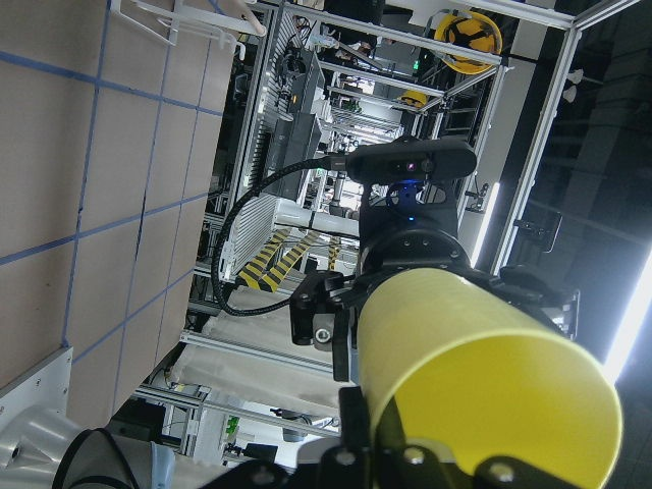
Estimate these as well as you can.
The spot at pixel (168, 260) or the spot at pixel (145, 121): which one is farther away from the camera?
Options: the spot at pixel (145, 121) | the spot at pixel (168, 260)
the spot at pixel (168, 260)
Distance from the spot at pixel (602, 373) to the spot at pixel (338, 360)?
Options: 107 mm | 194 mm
107 mm
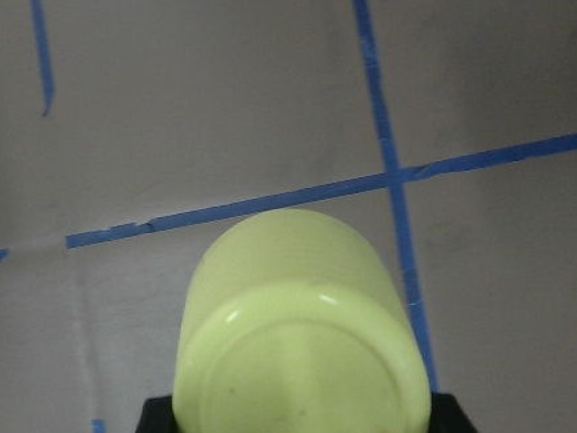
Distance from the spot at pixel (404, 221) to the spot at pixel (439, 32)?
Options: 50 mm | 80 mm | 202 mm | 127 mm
127 mm
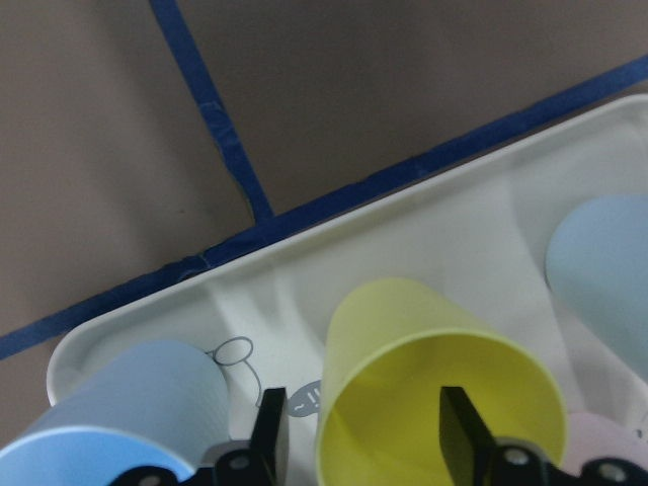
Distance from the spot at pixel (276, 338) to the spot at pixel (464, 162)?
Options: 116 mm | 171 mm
116 mm
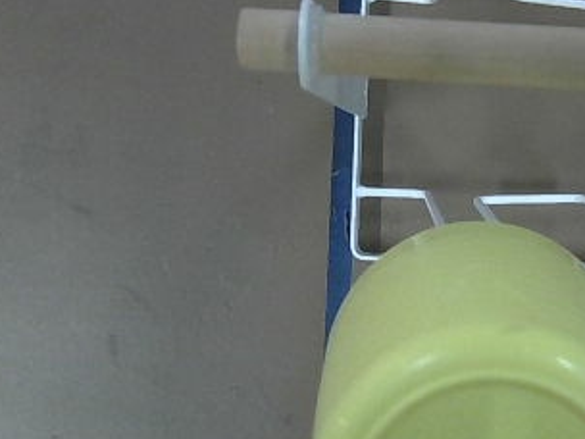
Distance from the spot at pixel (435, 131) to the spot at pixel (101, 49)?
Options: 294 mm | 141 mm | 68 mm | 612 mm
141 mm
